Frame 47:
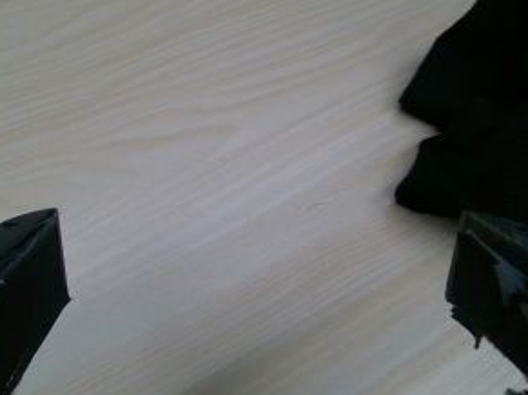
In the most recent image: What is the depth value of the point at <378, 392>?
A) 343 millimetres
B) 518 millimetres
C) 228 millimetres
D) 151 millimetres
D)
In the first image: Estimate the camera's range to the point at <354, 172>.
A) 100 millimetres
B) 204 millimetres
B)
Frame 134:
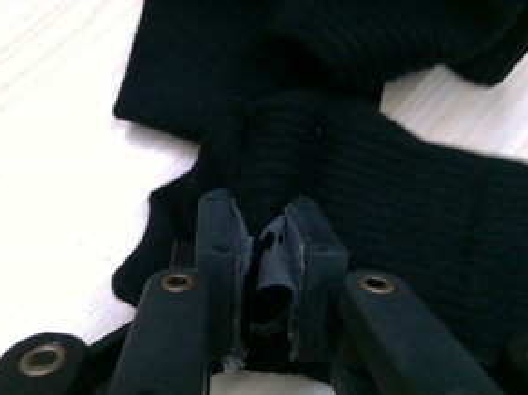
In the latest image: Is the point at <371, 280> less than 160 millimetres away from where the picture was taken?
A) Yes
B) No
A)
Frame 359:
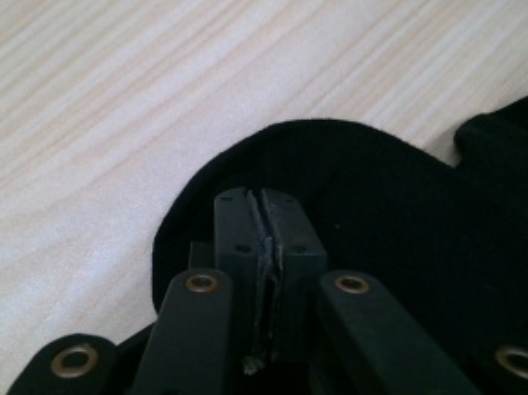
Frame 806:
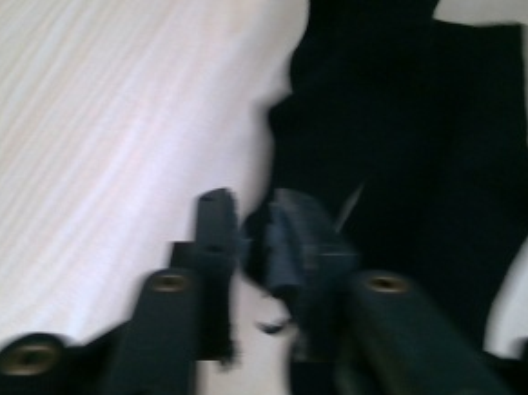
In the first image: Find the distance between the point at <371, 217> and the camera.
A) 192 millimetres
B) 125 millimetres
A)
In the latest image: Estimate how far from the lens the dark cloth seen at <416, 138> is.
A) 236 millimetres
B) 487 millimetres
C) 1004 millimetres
A)
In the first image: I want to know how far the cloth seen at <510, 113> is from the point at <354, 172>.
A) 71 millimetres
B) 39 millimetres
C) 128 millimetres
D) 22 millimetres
A)
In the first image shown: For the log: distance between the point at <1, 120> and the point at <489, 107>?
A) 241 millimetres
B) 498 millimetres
A)
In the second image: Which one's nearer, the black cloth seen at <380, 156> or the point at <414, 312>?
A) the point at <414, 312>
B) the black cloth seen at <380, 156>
A)
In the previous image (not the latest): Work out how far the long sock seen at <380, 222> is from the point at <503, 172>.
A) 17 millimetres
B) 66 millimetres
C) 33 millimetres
C)
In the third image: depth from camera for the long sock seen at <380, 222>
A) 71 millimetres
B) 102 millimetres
B)
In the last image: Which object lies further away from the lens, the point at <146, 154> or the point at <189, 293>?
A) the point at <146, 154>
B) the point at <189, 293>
A)
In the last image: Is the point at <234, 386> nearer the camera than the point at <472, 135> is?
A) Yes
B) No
A)
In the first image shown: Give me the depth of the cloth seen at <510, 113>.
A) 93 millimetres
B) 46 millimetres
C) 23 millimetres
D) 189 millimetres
D)
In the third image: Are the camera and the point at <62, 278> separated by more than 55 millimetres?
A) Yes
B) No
A)
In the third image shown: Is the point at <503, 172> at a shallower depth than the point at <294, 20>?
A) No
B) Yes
B)
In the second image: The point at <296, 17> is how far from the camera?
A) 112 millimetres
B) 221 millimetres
A)
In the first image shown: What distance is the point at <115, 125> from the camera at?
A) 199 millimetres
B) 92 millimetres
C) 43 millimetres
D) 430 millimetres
A)
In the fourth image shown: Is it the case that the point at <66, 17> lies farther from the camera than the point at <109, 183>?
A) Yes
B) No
A)
